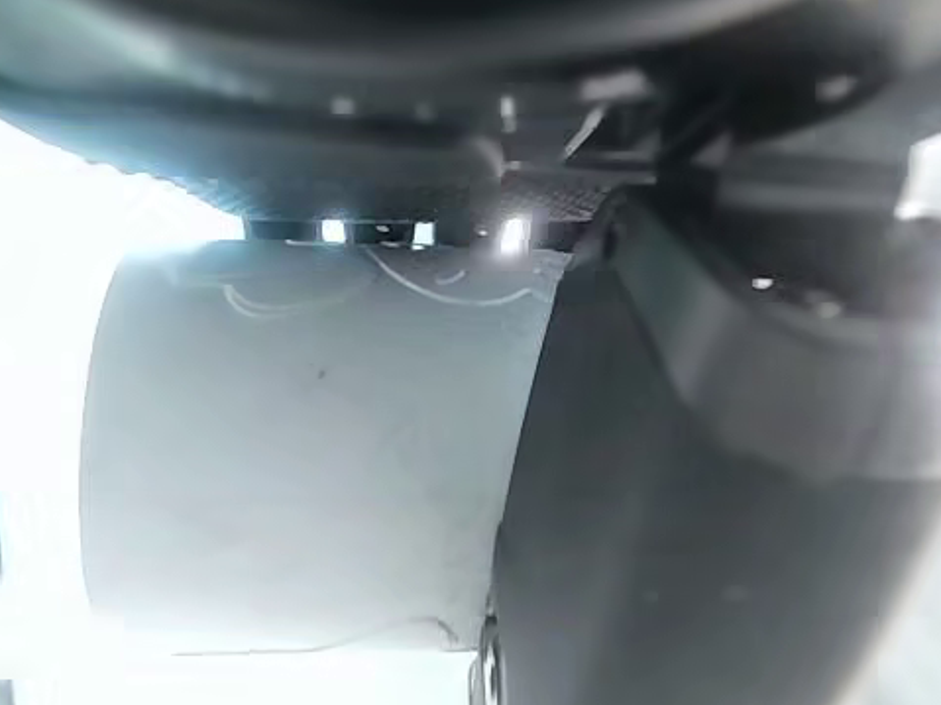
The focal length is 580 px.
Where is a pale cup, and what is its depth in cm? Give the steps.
Pixel: (317, 454)
Opposite edges: (311, 647), (325, 243)
Apparent size = sqrt((325 - 311)^2 + (647 - 243)^2) = 404 px
True size: about 5.6 cm
Distance from the camera = focal length * true size / apparent size = 580 * 5.6 / 404 = 8.0 cm
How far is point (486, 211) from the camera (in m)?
0.077
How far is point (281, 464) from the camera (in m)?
0.077
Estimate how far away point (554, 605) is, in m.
0.064
